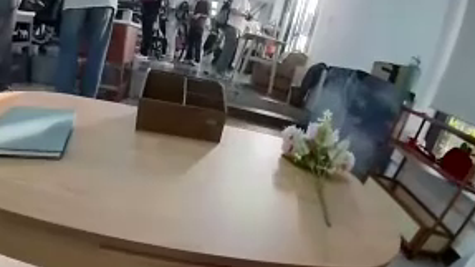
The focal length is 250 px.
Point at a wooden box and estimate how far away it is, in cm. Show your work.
Location: (174, 116)
Endpoints: (140, 99), (226, 112)
Apparent size = sqrt((226 - 140)^2 + (112 - 99)^2) = 87 px
True size: about 17.9 cm
Depth = focal length * true size / apparent size = 250 * 17.9 / 87 = 51.4 cm
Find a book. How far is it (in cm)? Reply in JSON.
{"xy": [23, 133], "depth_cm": 35.6}
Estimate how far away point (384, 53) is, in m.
1.76
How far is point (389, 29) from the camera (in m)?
1.70
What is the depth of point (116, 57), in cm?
201.5
